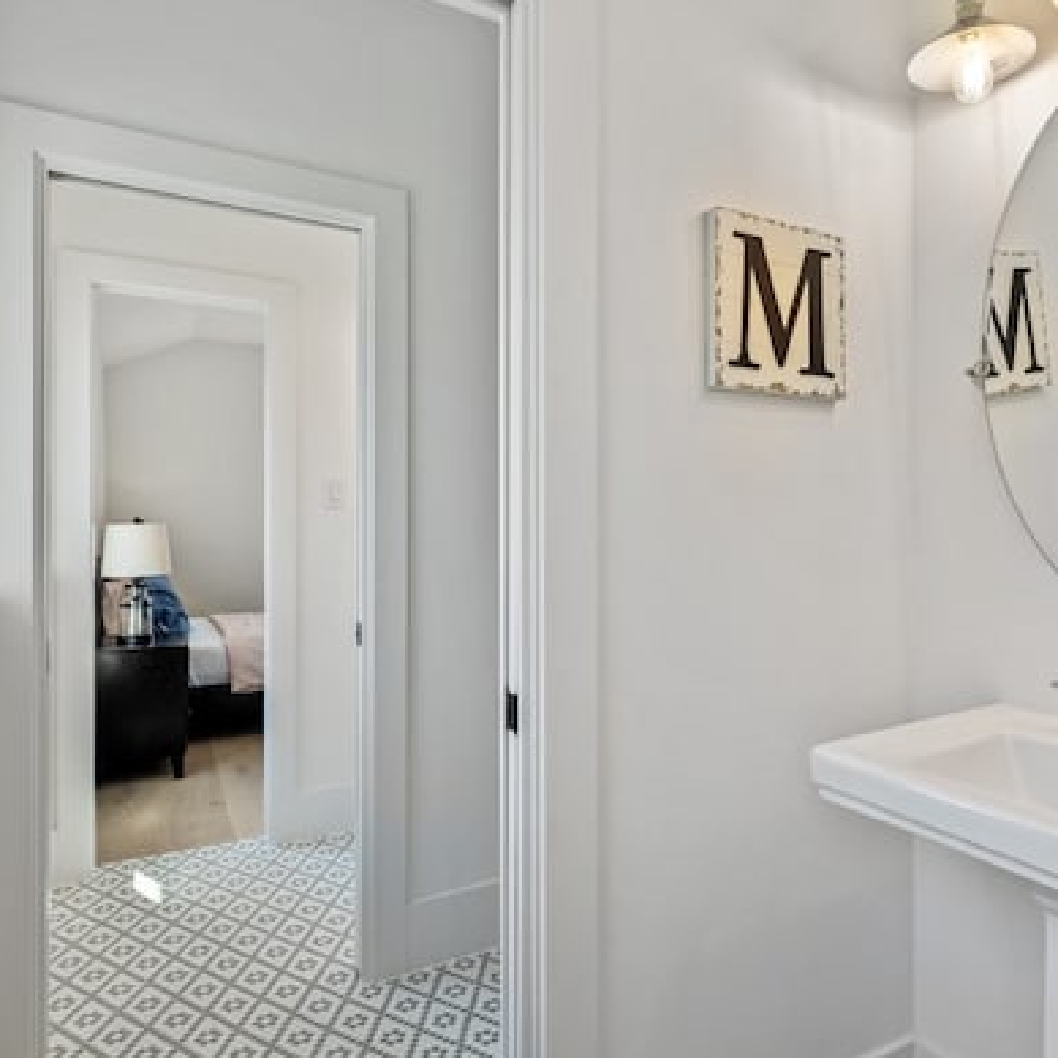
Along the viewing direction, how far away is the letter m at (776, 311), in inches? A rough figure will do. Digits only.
53
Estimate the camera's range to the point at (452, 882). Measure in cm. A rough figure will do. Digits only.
199
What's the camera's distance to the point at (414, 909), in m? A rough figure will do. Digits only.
1.93
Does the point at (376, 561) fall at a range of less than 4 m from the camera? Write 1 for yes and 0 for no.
1
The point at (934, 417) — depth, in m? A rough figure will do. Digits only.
1.48
